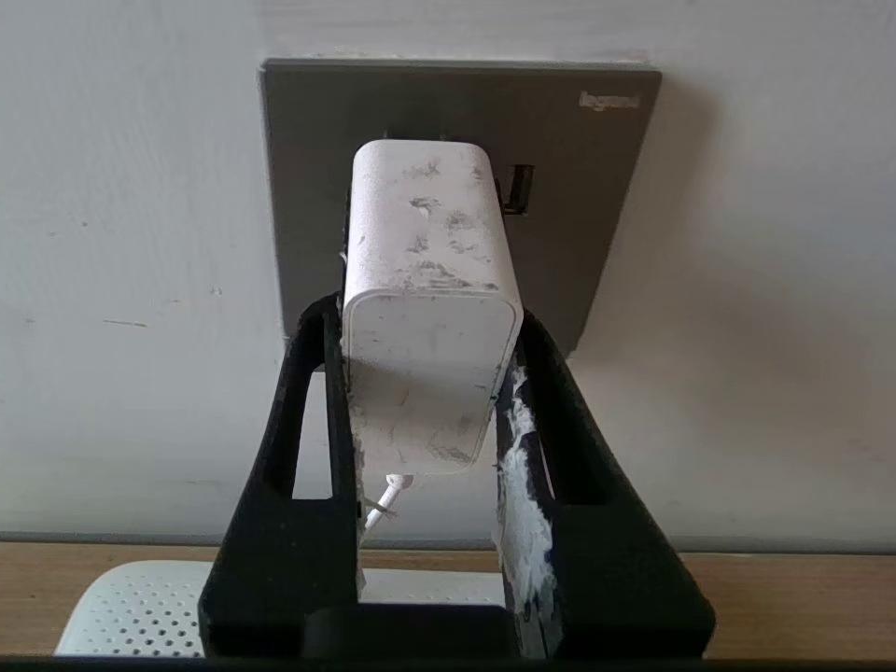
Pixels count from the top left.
Measured from the camera, what are the coordinates of the dark grey wall socket along x right, y up, z backward? Please use inches.
2.3, 1.4, -6.3
With the camera at the origin and axes x right, y up, z backward, what are the coordinates of the adapter in inches?
0.4, 0.4, -4.1
